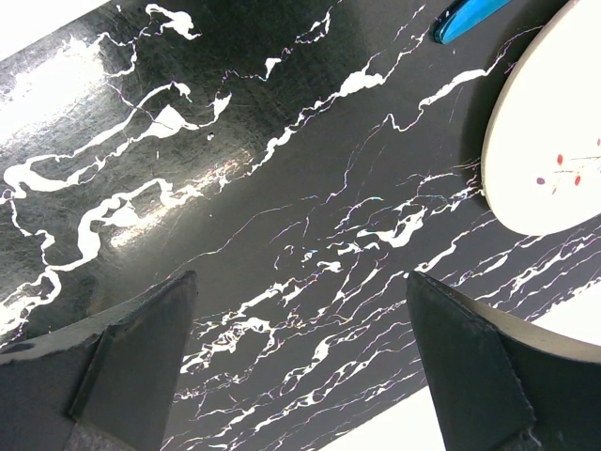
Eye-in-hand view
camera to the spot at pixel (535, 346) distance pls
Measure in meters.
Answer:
About 0.072 meters
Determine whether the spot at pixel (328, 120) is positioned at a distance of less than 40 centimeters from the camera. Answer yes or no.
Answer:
Yes
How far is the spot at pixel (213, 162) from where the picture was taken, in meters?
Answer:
About 0.211 meters
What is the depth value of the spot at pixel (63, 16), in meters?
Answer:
About 0.155 meters
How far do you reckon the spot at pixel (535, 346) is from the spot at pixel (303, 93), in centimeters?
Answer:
About 17.2 centimeters
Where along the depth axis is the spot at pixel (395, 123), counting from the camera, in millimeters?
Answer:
About 234 millimeters
